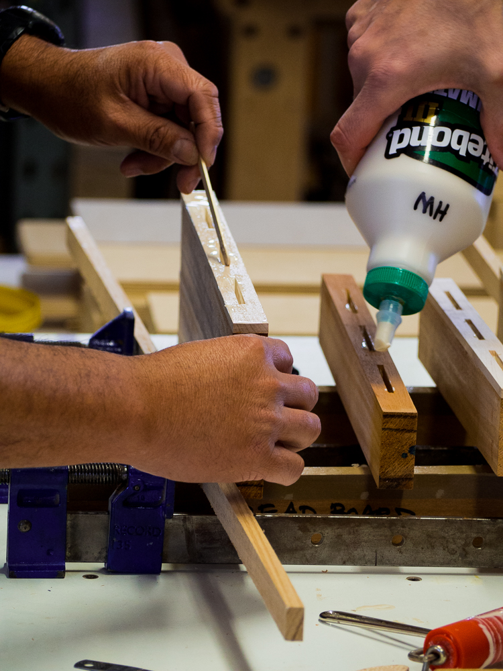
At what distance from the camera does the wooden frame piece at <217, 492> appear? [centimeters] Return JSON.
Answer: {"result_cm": 69.2}
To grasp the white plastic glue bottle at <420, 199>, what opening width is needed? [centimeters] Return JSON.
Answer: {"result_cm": 7.9}
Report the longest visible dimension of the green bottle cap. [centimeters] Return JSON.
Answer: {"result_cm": 3.5}
